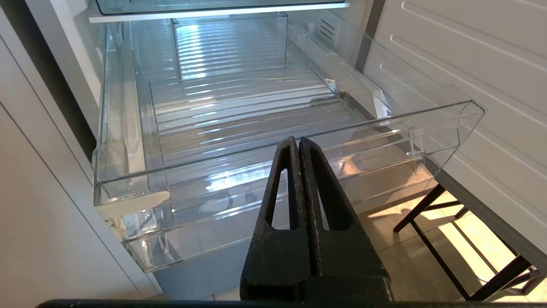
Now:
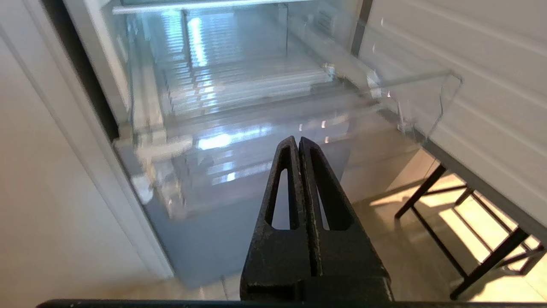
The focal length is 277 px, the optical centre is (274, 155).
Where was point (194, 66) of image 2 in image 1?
[184, 78]
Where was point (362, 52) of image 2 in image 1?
[368, 67]
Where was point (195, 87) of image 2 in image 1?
[185, 102]
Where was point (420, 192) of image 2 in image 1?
[420, 207]
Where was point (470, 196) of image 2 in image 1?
[470, 210]
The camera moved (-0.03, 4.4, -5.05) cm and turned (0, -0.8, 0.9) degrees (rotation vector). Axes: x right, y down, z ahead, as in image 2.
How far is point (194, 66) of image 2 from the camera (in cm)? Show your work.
In image 1: (184, 78)
Lens distortion: small
Corrected for the turn = (184, 78) rotated by (0, 0.8, -0.9) degrees = (187, 80)
Shift in y = 80 − 66 = 14 px
Pixels from centre = 80 − 155 = -75 px
Depth = (focal length × move down − pixels from centre × move ahead) ÷ shift = (277 × 4.4 − (-75) × (-5.05)) ÷ 14 = (1218.8 − 378.75) ÷ 14 = 840.05 ÷ 14 = 60.0 cm
